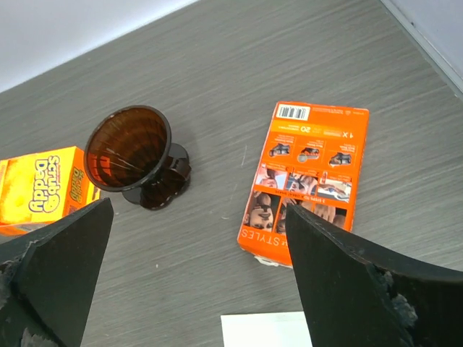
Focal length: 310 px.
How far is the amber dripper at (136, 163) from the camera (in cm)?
36.6
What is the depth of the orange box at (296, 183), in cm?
30.7
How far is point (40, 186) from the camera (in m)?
0.41
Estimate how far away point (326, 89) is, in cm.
38.7
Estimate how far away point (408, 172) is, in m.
0.32
